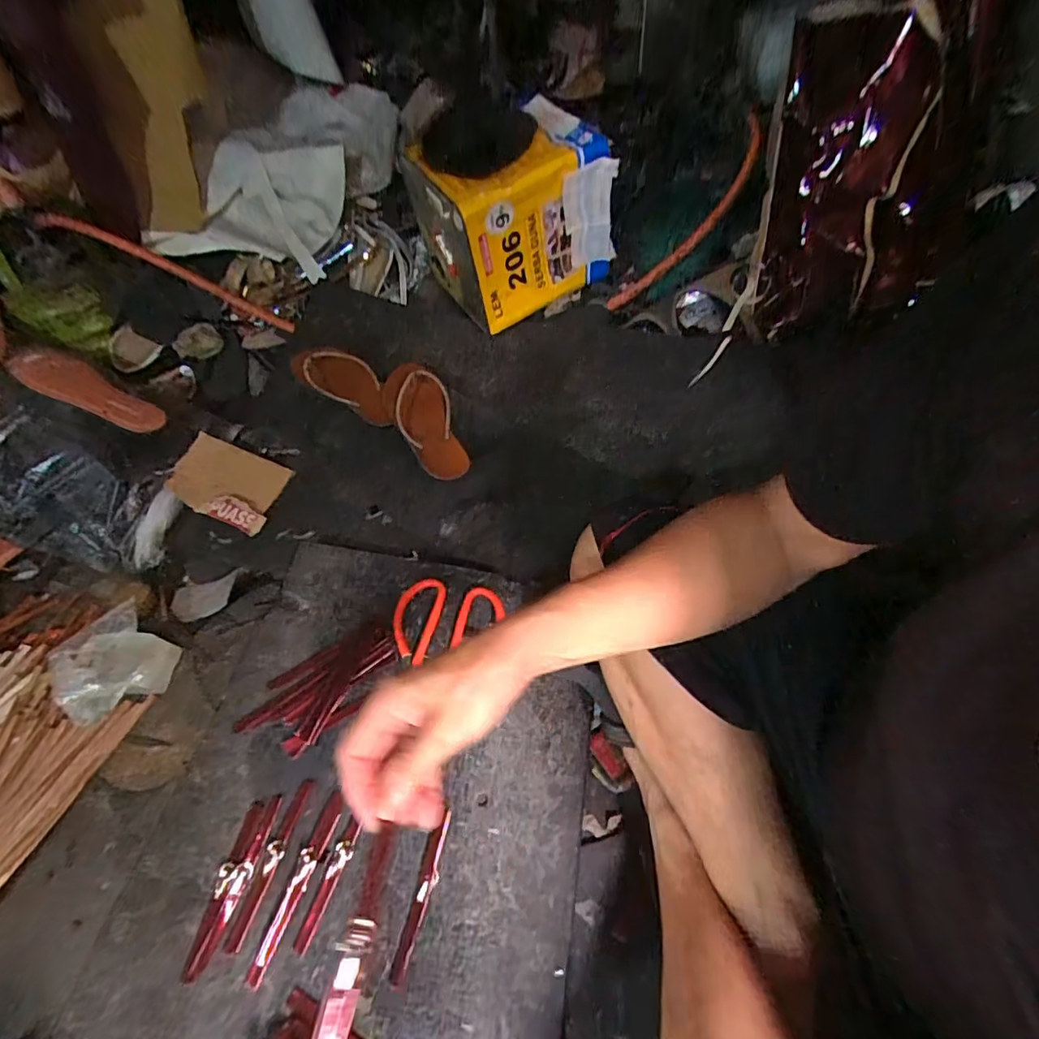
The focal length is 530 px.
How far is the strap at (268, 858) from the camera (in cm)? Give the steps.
Edge pixels: (308, 779), (227, 954)
True size ≈ 18.9 cm
Size in the image = √((308 - 227)² + (954 - 779)²) = 193 px
Depth = focal length × true size / size in the image = 530 × 18.9 / 193 = 51.9 cm
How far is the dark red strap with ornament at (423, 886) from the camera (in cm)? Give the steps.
Edge pixels: (447, 809), (396, 987)
True size ≈ 17.2 cm
Size in the image = √((447 - 396)² + (987 - 809)²) = 185 px
Depth = focal length × true size / size in the image = 530 × 17.2 / 185 = 49.3 cm
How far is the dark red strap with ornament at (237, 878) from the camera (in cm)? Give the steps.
Edge pixels: (266, 799), (192, 982)
True size ≈ 19.1 cm
Size in the image = √((266 - 192)² + (982 - 799)²) = 197 px
Depth = focal length × true size / size in the image = 530 × 19.1 / 197 = 51.4 cm
